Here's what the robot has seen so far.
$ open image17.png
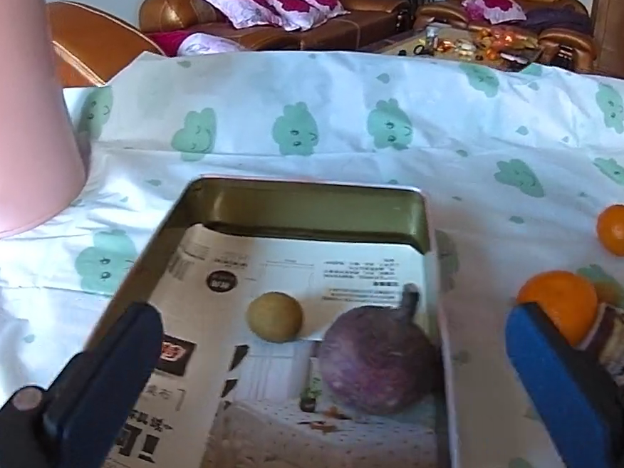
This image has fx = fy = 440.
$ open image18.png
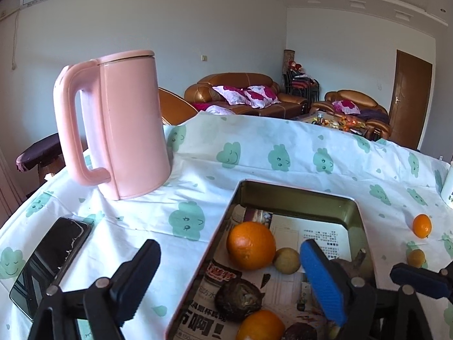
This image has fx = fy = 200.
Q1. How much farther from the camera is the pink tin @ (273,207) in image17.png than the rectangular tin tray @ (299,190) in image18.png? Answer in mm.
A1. 54 mm

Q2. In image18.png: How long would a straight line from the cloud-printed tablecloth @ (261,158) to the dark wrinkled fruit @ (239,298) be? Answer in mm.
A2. roughly 276 mm

